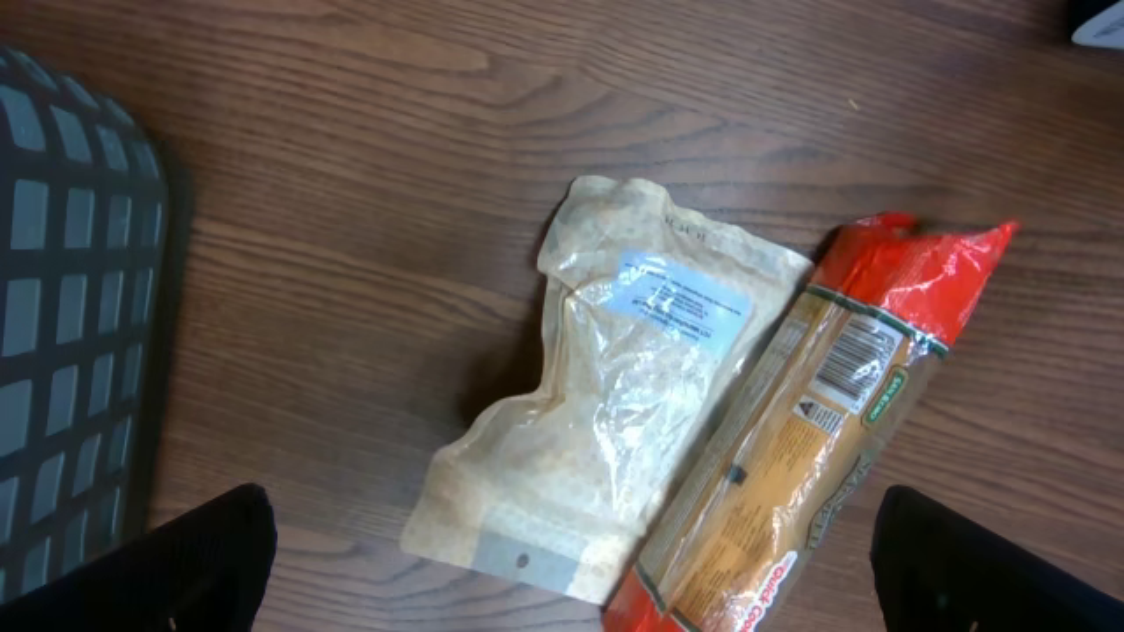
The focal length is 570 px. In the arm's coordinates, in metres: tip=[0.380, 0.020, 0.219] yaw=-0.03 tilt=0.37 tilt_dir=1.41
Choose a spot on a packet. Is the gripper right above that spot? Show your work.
Packet: at (670, 287)
Going straight down, the gripper lands at: (543, 348)
Error right in the image ≈ 0.063 m
Error up in the image ≈ 0.033 m
Image right, in the arm's axes = (cos(yaw), sin(yaw)) = (cos(-0.03), sin(-0.03)) = (1.000, -0.030)
Image up, in the arm's axes = (-sin(yaw), cos(yaw)) = (0.030, 1.000)
Move = error right × image right + error up × image up = 0.063 × (1.000, -0.030) + 0.033 × (0.030, 1.000) = (0.064, 0.031) m
Target = tip + move = (0.380, 0.020) + (0.064, 0.031) = (0.444, 0.051) m
Distance to move = √(0.064² + 0.031²) = 0.071 m
Lined up (within 0.02 m)? 0.071 ≥ 0.02, so no
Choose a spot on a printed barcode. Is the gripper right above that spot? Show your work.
Printed barcode: at (856, 362)
Going straight down, the gripper lands at: (543, 348)
Error right in the image ≈ 0.148 m
Error up in the image ≈ -0.002 m
Image right, in the arm's axes = (cos(yaw), sin(yaw)) = (cos(-0.03), sin(-0.03)) = (1.000, -0.030)
Image up, in the arm's axes = (-sin(yaw), cos(yaw)) = (0.030, 1.000)
Move = error right × image right + error up × image up = 0.148 × (1.000, -0.030) + (-0.002) × (0.030, 1.000) = (0.148, -0.006) m
Target = tip + move = (0.380, 0.020) + (0.148, -0.006) = (0.528, 0.014) m
Distance to move = √(0.148² + (-0.006)²) = 0.148 m
Lined up (within 0.02 m)? 0.148 ≥ 0.02, so no
